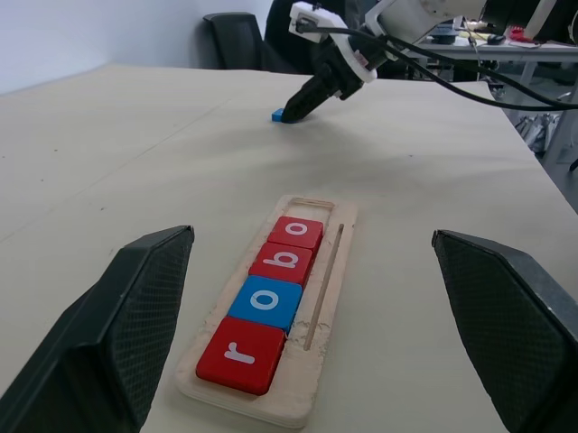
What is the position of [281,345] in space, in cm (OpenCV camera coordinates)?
(-0.4, 5.7, 15.9)

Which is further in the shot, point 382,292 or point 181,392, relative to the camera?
point 382,292

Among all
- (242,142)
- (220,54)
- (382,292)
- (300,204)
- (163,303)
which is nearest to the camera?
(163,303)

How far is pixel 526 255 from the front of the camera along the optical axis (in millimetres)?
74

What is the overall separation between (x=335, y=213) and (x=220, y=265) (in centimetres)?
9.3

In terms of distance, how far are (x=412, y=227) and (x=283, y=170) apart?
13.3cm

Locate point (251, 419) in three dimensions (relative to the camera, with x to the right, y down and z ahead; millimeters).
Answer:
(-15, 81, 143)

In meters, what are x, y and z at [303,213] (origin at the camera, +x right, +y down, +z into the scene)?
(0.011, -0.004, 0.264)

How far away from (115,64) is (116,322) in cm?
88.8

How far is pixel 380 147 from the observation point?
0.387 metres

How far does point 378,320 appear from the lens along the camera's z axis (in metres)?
0.189

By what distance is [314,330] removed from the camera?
0.559ft

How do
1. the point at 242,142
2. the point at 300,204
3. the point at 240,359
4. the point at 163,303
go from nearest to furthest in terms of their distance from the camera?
the point at 163,303 → the point at 240,359 → the point at 300,204 → the point at 242,142

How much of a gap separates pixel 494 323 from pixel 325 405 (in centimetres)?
10.2

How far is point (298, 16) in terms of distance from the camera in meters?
0.371

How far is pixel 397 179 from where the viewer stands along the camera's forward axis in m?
0.325

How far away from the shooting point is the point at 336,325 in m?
0.187

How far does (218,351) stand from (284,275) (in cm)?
5.6

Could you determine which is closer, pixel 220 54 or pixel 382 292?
pixel 382 292

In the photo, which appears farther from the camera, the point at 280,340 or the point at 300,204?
the point at 300,204

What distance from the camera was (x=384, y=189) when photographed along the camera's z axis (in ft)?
1.010

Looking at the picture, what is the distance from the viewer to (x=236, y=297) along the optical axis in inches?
7.15
